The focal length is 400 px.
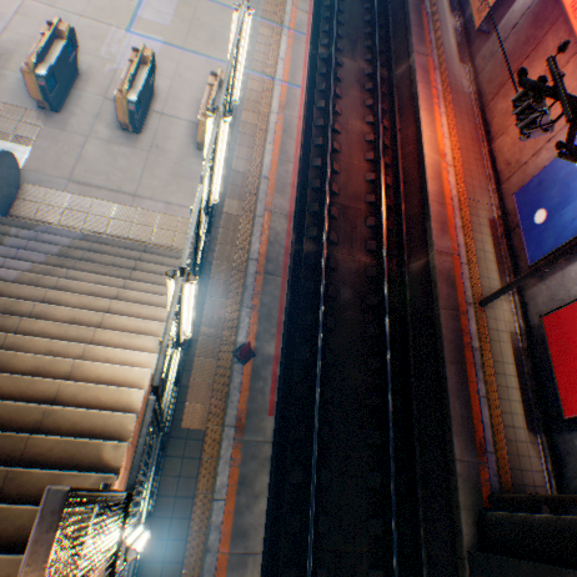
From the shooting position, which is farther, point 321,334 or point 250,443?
point 321,334

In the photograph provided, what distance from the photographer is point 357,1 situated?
19781 mm

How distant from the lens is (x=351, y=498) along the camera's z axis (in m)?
9.51

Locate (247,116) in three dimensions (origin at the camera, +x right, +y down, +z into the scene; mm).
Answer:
(-1215, -5299, 12584)

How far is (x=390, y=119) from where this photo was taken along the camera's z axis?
657 inches

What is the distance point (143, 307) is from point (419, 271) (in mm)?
8619

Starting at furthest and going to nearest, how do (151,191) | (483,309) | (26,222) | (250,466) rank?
(483,309)
(151,191)
(26,222)
(250,466)

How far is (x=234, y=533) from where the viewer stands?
7.60 metres

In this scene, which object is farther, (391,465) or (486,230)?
(486,230)

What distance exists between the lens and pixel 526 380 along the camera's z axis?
425 inches

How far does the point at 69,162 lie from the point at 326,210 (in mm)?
7137

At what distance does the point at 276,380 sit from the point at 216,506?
276 centimetres

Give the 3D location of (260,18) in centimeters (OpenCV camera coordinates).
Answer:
(-98, -993, 1500)

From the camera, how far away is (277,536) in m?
8.97

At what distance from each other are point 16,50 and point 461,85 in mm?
15676

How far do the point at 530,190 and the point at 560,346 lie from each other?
4779mm

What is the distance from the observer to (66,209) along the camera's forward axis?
9.70 m

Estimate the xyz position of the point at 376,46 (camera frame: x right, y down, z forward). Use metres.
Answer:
(3.98, -10.75, 17.82)

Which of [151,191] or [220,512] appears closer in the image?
[220,512]

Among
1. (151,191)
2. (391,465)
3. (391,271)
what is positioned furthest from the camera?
(391,271)

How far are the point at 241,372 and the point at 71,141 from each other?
7314mm

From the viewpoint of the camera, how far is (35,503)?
4.09 metres

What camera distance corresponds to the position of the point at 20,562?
3.47 m
